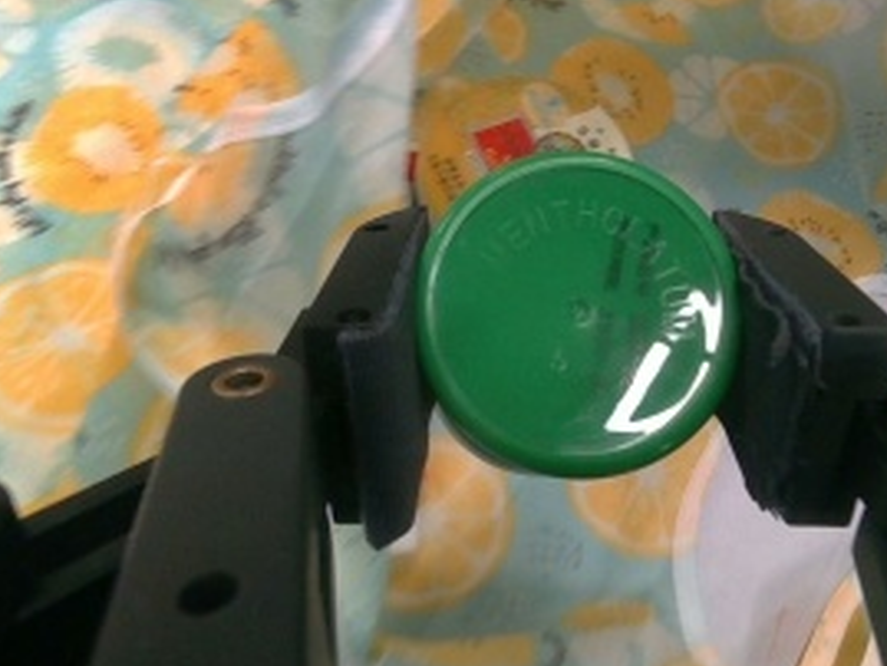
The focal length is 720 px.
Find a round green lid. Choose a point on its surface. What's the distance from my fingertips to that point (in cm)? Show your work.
Where the fingertips would meet: at (552, 305), depth: about 10.8 cm
Round green lid: at (575, 275), depth: about 7.8 cm
Forward = object depth - fingertip depth = 7.8 - 10.8 = -3.0 cm
Right of the fingertips: about 0.1 cm
Down from the fingertips: about -0.2 cm
Total distance = sqrt(forward^2 + right^2 + down^2) = sqrt((-3.0)^2 + 0.1^2 + (-0.2)^2) = 3.0 cm
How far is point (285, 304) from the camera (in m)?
0.22
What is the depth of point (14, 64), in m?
0.24
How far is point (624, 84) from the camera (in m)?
0.27
